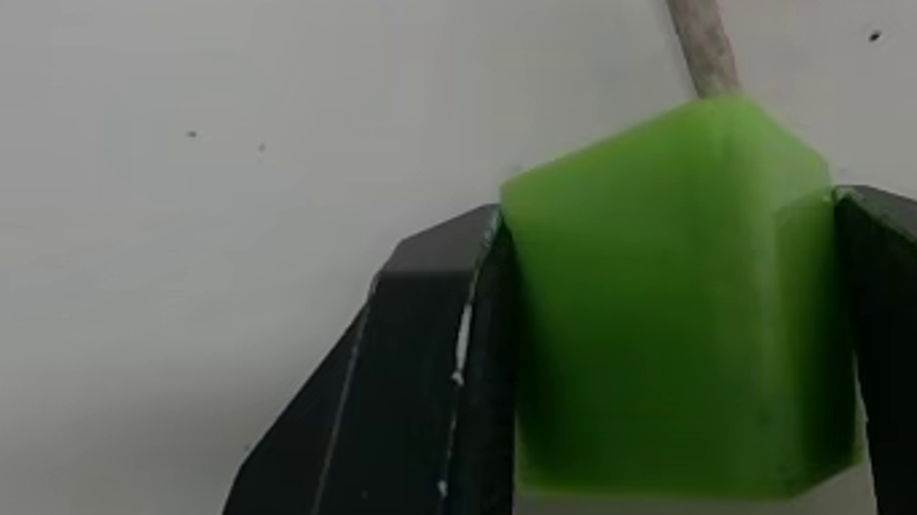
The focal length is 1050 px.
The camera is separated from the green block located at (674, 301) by 8.3cm.
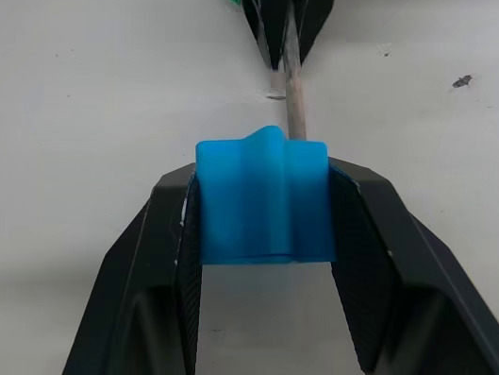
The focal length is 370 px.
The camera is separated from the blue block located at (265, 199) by 8.0cm.
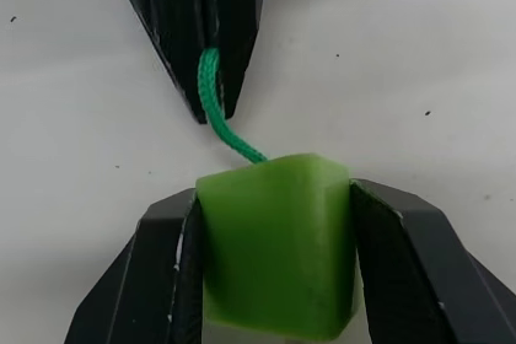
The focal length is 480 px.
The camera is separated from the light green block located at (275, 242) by 8.1cm.
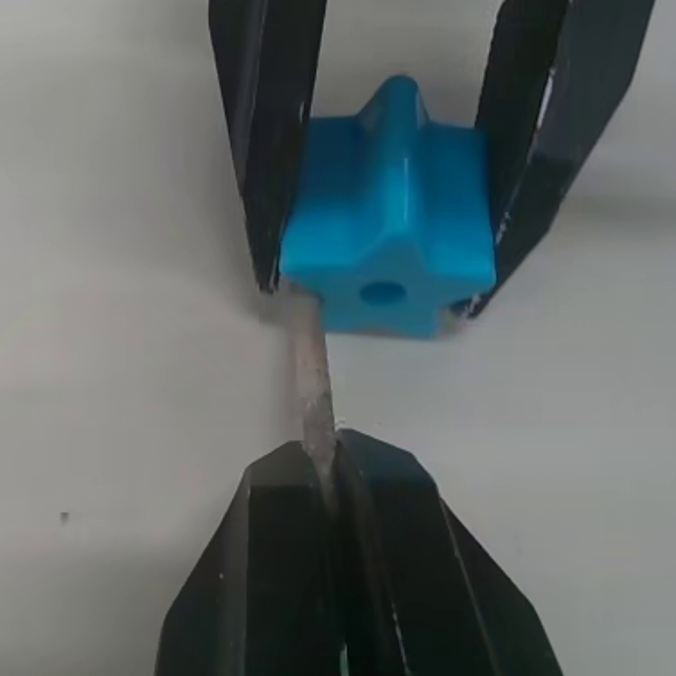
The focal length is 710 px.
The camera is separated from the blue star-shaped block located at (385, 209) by 9.5cm.
